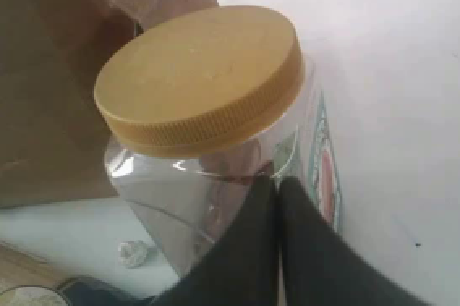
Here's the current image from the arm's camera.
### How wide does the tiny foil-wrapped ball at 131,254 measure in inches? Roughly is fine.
1 inch

